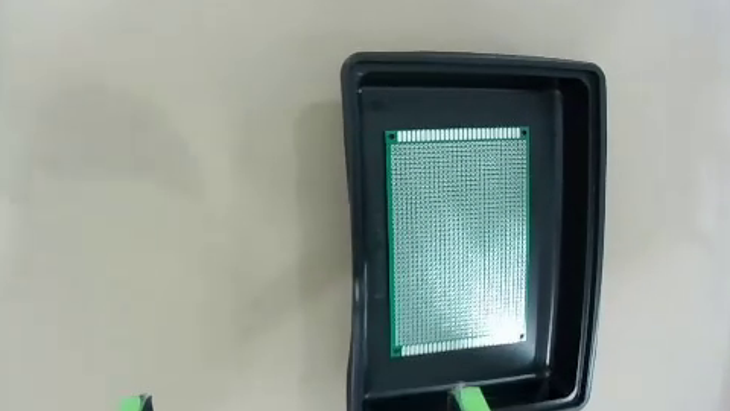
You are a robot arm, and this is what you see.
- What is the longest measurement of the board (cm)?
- 12.1 cm
